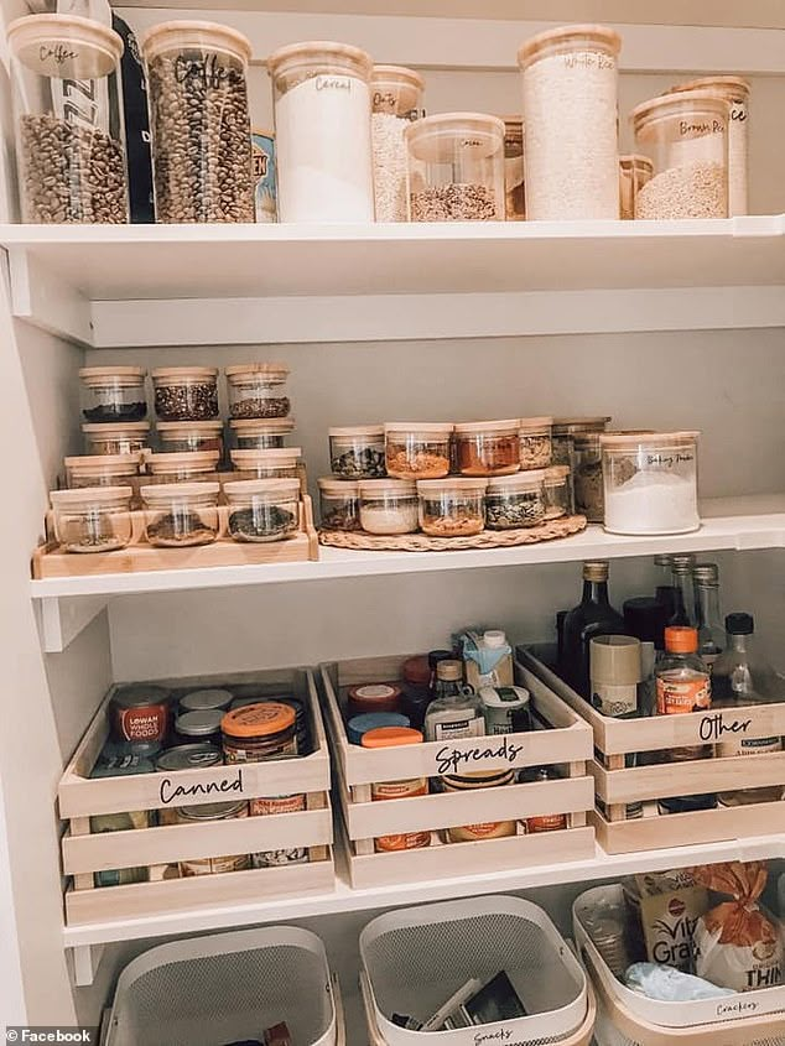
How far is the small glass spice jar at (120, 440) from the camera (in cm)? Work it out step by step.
Opposite edges: (84, 440), (148, 437)
Physical size ≈ 8.1 cm
Apparent size = √((148 − 84)² + (440 − 437)²) = 64 px
Focal length ≈ 950 px
Distance = focal length × physical size ÷ apparent size = 950 × 8.1 ÷ 64 = 120.2 cm
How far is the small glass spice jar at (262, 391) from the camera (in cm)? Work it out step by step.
Opposite edges: (227, 391), (288, 391)
Physical size ≈ 8.0 cm
Apparent size = 288 − 227 = 61 px
Distance = focal length × physical size ÷ apparent size = 950 × 8.0 ÷ 61 = 124.6 cm
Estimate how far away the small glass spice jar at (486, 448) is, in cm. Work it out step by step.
Opposite edges: (454, 447), (519, 447)
Physical size ≈ 8.1 cm
Apparent size = 519 − 454 = 65 px
Distance = focal length × physical size ÷ apparent size = 950 × 8.1 ÷ 65 = 118.4 cm
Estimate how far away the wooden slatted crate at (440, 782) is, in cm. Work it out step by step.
Opposite edges: (334, 777), (593, 777)
Physical size ≈ 31.7 cm
Apparent size = 593 − 334 = 259 px
Distance = focal length × physical size ÷ apparent size = 950 × 31.7 ÷ 259 = 116.3 cm
